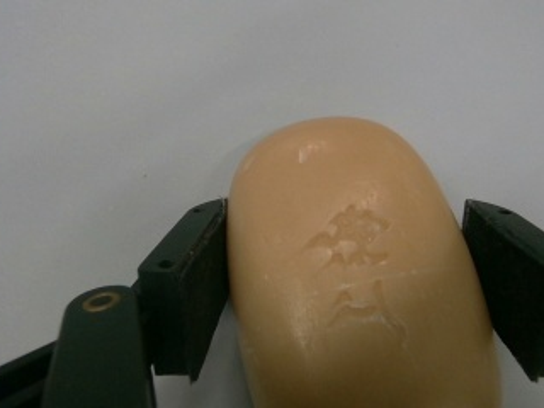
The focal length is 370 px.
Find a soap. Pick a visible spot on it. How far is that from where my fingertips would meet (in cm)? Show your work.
Where the fingertips would meet: pixel (339, 228), depth ≈ 11.4 cm
Soap: pixel (366, 328), depth ≈ 6.5 cm
Forward = object depth - fingertip depth = 6.5 - 11.4 = -4.9 cm
Right of the fingertips ≈ 0.1 cm
Down from the fingertips ≈ 1.4 cm
Straight-line distance = √(forward² + right² + down²) = √((-4.9)² + 0.1² + 1.4²) = 5.1 cm
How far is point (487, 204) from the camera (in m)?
0.089
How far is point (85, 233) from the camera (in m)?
0.109
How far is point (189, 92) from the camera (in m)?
0.125
